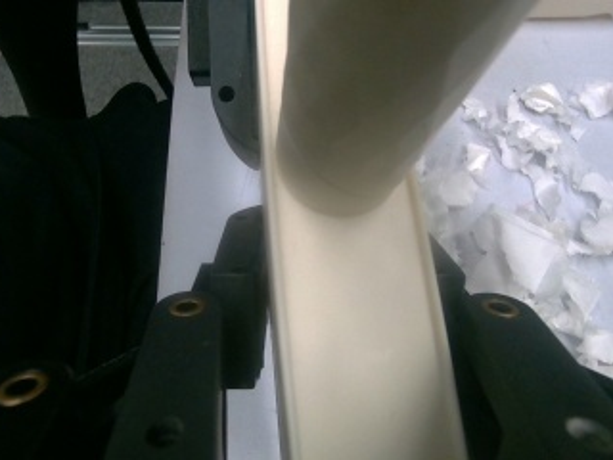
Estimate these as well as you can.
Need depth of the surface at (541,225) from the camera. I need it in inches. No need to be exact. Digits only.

9

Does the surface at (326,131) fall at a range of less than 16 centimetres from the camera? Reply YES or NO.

YES.

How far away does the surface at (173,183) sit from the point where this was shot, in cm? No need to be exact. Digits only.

22

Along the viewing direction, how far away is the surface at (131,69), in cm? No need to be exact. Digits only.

117

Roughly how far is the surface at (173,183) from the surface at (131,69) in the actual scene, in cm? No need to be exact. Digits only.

112

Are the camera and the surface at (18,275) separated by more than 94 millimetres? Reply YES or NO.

YES.

